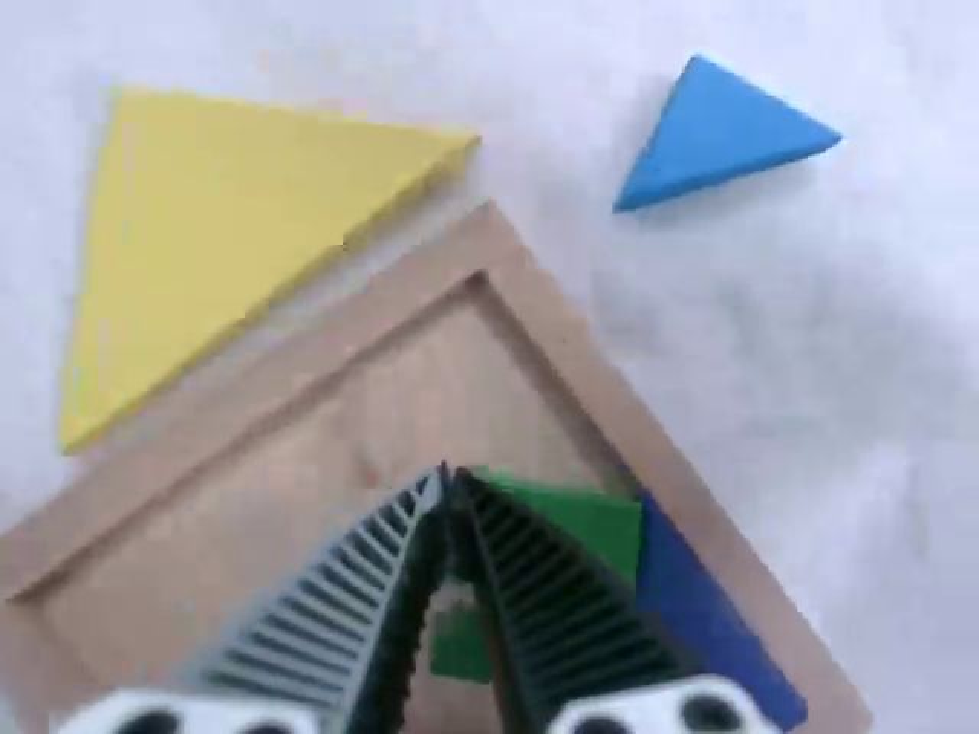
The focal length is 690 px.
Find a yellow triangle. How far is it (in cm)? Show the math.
Pixel: (216, 230)
Opposite edges: (122, 89), (275, 301)
Size in the image = √((275 − 122)² + (301 − 89)²) = 261 px
Real size ≈ 4.8 cm
Depth = focal length × real size ÷ size in the image = 690 × 4.8 ÷ 261 = 12.7 cm
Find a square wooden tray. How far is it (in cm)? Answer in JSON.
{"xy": [569, 357], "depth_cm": 13.0}
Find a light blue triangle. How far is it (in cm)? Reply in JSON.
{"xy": [719, 136], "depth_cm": 13.5}
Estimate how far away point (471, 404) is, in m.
0.134
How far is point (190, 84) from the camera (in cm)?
13.7
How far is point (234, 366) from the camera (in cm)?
13.1
